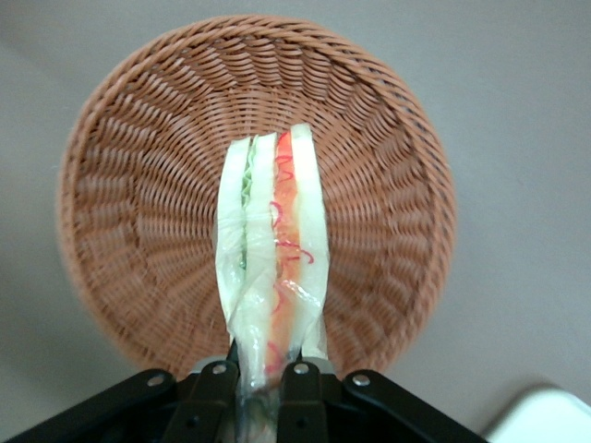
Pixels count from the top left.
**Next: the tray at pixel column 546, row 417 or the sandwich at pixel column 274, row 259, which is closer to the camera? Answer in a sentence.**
I'd say the sandwich.

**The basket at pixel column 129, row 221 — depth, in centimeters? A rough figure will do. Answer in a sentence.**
It's about 31 centimetres away.

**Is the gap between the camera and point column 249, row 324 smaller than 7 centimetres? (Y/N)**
N

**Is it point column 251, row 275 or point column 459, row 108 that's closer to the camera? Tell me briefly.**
Closer: point column 251, row 275

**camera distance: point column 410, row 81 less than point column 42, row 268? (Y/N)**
Y

